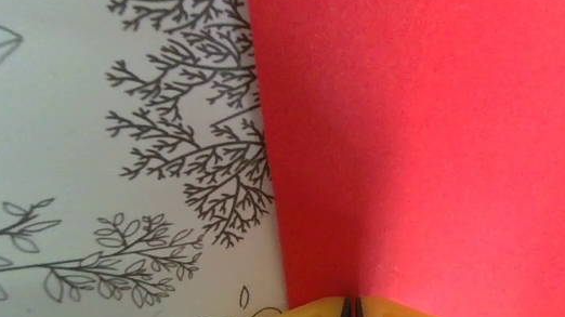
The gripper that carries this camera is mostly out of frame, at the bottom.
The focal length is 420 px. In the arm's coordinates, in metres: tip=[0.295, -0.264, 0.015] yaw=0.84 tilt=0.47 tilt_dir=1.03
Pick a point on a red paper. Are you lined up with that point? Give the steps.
Red paper: at (445, 42)
Spot straight below the gripper: (352, 313)
Offset right in the picture ≈ 0.018 m
Offset up in the picture ≈ 0.058 m
Picture right, in the arm's axes = (cos(yaw), sin(yaw)) = (cos(0.84), sin(0.84)) = (0.667, 0.745)
Picture up, in the arm's axes = (-sin(yaw), cos(yaw)) = (-0.745, 0.667)
Move = offset right × picture right + offset up × picture up = 0.018 × (0.667, 0.745) + 0.058 × (-0.745, 0.667) = (-0.031, 0.052) m
Target = tip + move = (0.295, -0.264) + (-0.031, 0.052) = (0.264, -0.212) m
Length of the move = √((-0.031)² + 0.052²) = 0.061 m
Lined up (within 0.02 m)? 0.061 ≥ 0.02, so no
